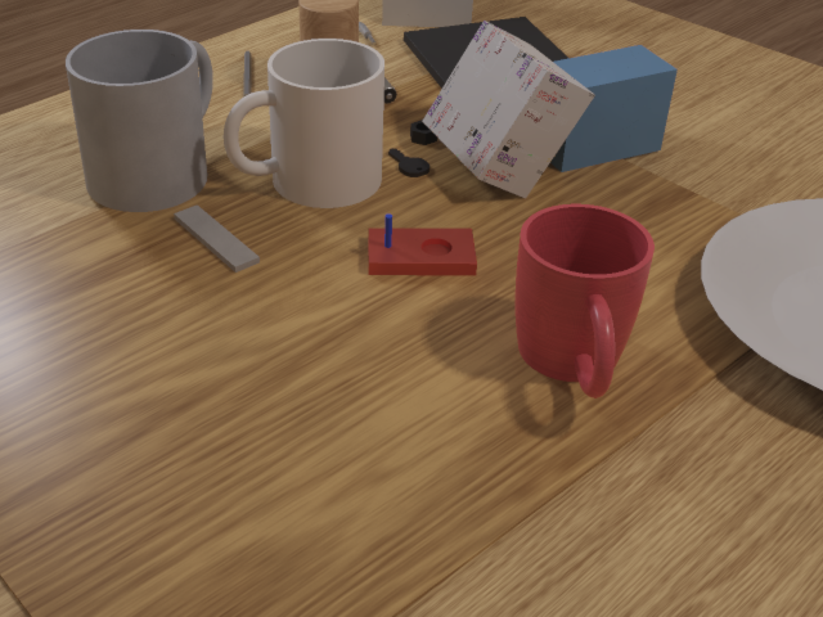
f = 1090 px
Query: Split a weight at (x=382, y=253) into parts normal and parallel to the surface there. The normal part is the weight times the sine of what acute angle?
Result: around 89°
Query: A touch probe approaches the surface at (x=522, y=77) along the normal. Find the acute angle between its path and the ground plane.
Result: around 32°
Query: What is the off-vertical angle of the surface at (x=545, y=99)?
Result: around 0°
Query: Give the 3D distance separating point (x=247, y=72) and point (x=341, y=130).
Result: around 22.6 cm
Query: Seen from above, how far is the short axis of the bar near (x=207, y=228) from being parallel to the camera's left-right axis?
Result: around 42°
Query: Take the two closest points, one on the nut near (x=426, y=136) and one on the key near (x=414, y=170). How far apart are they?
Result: around 1.9 cm
